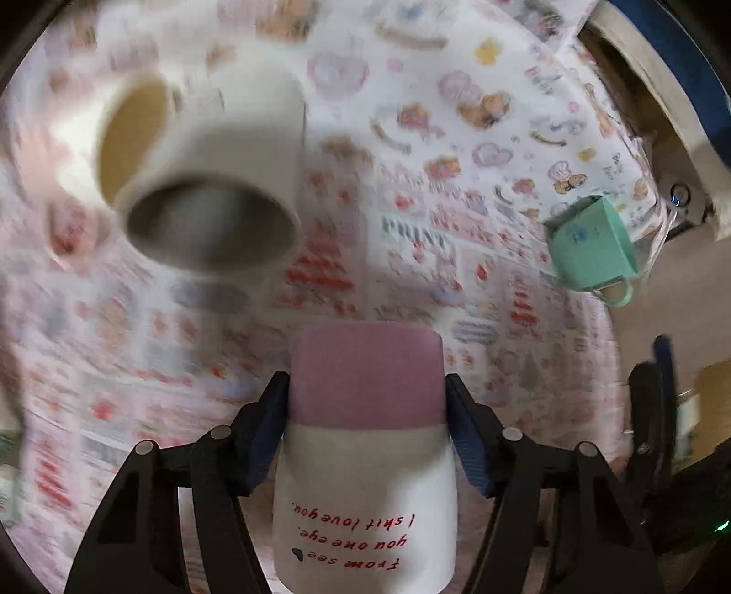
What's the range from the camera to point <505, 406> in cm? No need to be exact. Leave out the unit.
18

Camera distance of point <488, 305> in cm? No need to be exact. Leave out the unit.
20

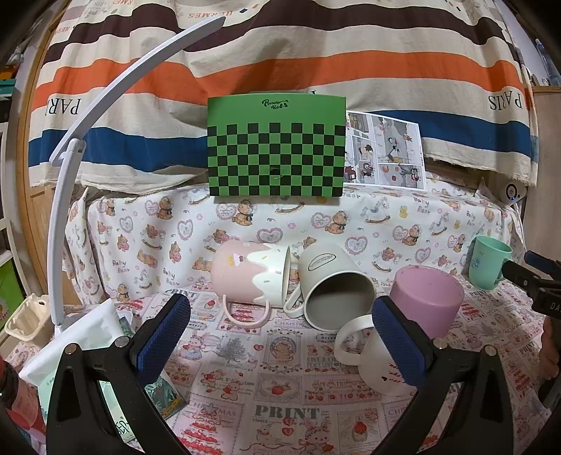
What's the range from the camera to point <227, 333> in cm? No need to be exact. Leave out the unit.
22

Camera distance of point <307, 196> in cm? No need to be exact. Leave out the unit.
28

